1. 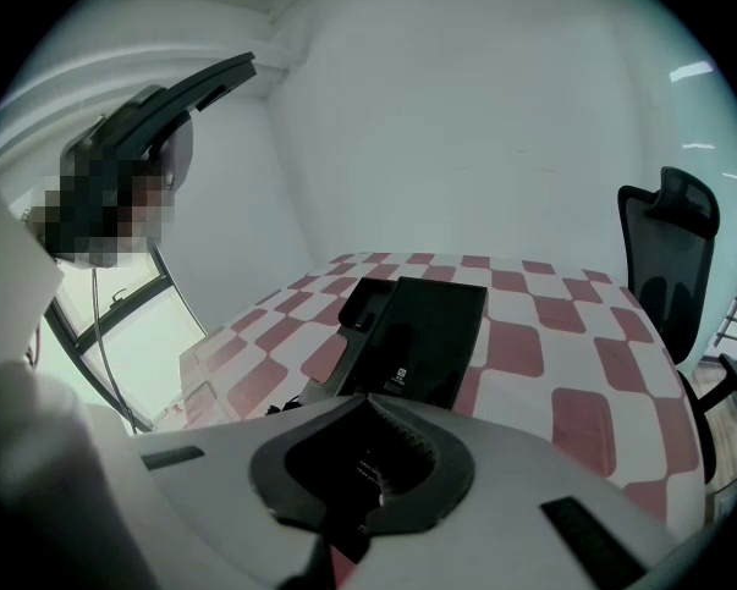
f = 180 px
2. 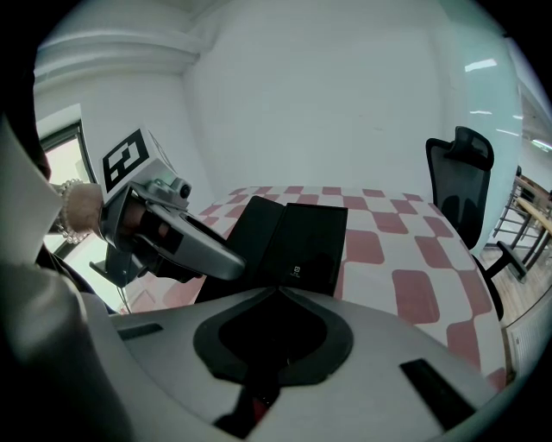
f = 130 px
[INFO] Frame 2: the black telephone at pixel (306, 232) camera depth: 0.128m
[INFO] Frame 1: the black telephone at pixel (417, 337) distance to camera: 0.117m
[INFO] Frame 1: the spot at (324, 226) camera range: 1.374m
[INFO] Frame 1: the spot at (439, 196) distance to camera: 0.856m
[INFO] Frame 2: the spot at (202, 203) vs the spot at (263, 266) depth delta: 1.297m
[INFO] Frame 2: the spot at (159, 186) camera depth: 0.096m
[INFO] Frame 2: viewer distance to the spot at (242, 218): 0.151m
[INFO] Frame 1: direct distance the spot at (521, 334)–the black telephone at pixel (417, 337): 0.178m
